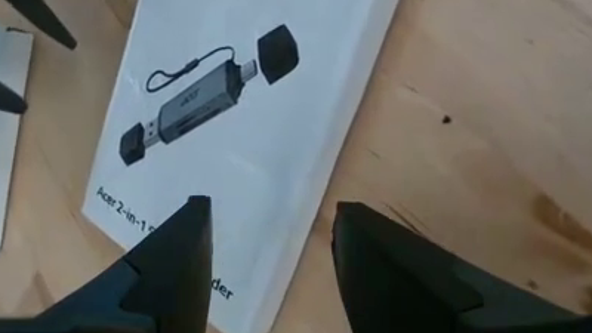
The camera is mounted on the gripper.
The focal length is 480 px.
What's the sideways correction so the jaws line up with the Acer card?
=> 9 millimeters left, approximately.
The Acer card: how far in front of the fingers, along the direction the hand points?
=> Around 31 millimeters forward.
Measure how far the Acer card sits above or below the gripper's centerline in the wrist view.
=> Estimate: 13 millimeters up.
